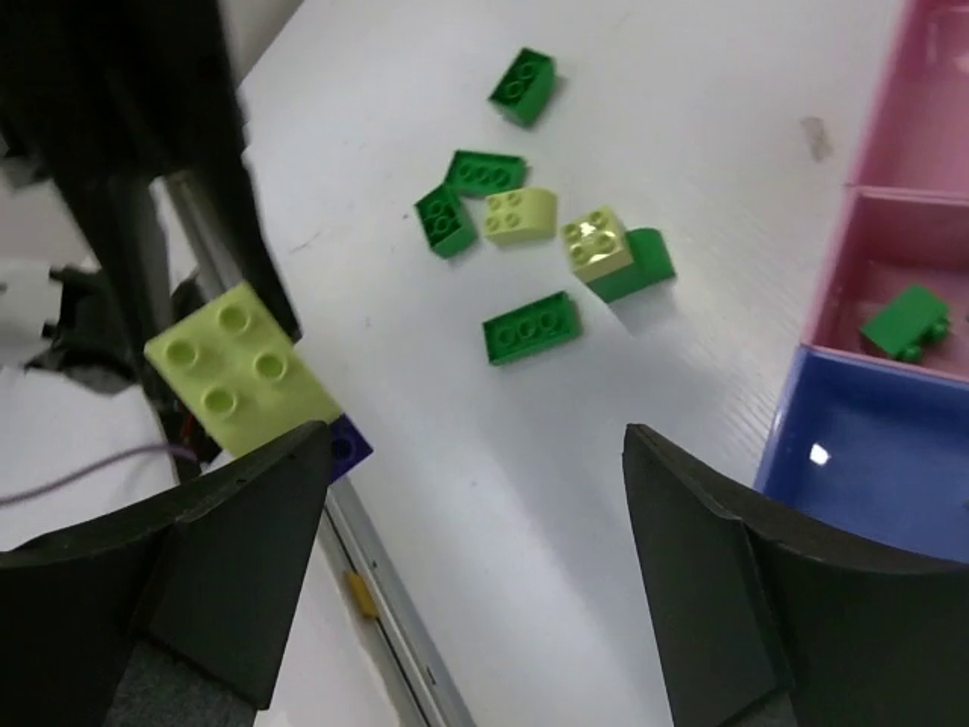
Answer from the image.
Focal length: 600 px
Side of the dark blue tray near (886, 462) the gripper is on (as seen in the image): left
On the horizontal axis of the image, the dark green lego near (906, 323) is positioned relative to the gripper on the right.
